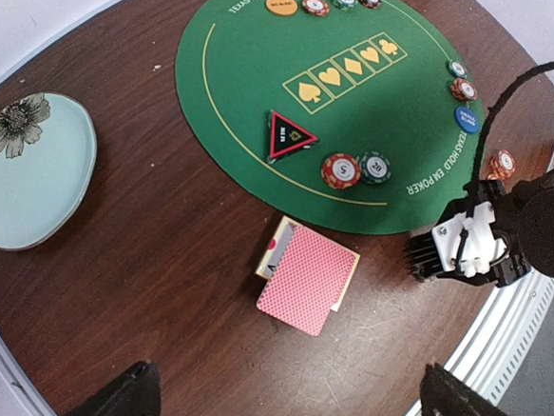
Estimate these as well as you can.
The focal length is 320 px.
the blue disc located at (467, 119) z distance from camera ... 42.9 cm
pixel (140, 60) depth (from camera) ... 37.3 cm
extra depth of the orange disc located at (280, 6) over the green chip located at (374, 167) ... 6.2 cm
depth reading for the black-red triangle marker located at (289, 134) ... 35.9 cm
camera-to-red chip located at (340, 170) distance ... 35.3 cm
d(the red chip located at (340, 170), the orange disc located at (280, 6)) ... 29.2 cm
